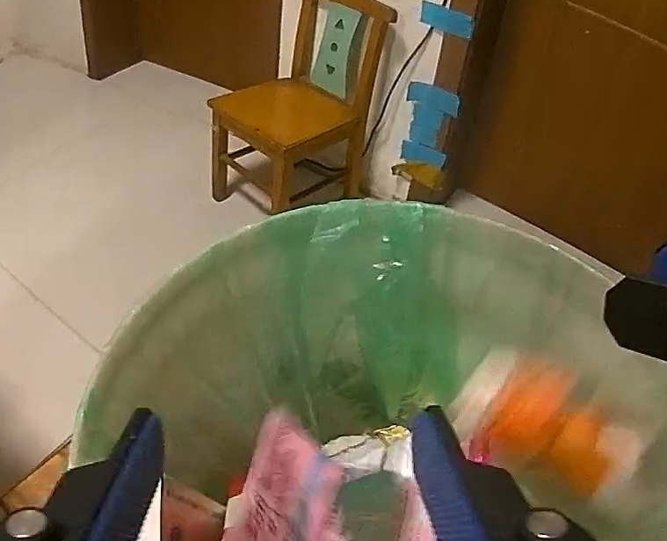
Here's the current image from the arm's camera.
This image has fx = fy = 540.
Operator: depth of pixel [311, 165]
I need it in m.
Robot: 1.270 metres
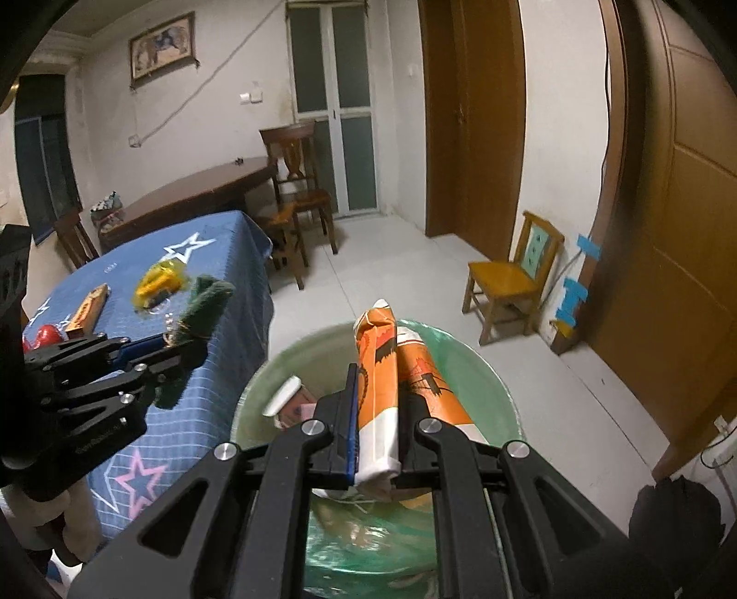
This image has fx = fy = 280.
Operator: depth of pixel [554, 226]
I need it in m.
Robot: 0.912 metres
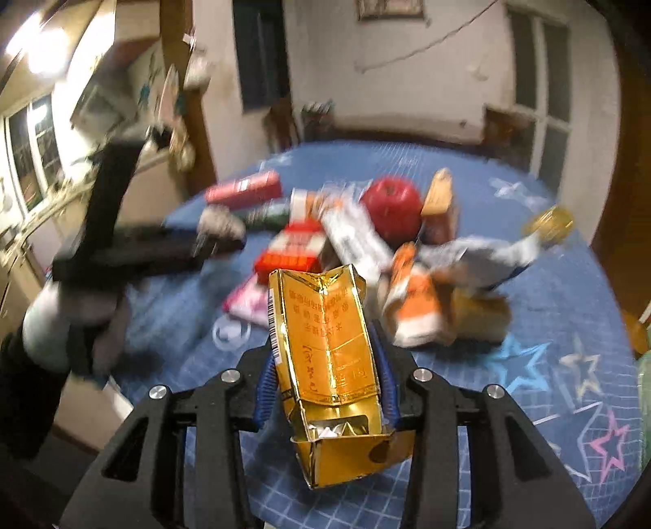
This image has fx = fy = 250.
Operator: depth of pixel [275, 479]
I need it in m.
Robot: 0.099 metres
